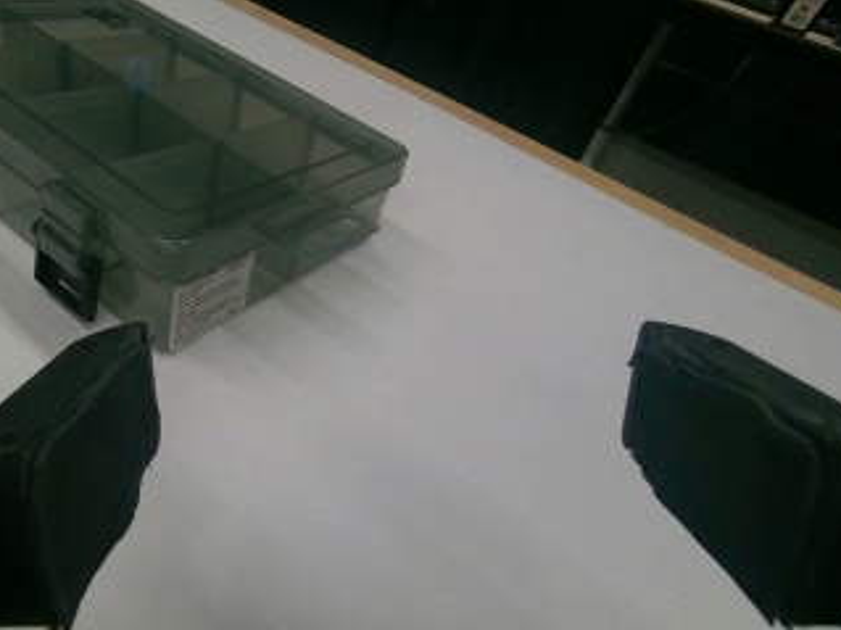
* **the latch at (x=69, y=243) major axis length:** 4.1 centimetres
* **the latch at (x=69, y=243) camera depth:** 18.0 centimetres
